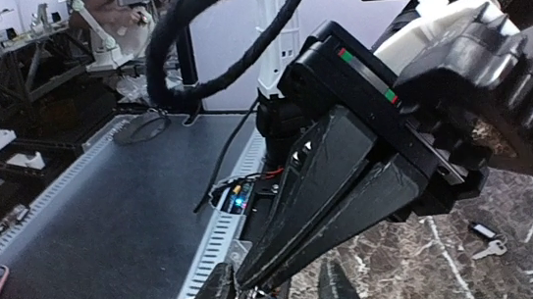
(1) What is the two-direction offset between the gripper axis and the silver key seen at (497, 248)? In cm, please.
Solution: Right by 29.0 centimetres; down by 23.1 centimetres.
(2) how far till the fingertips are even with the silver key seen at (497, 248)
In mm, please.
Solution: 173 millimetres.
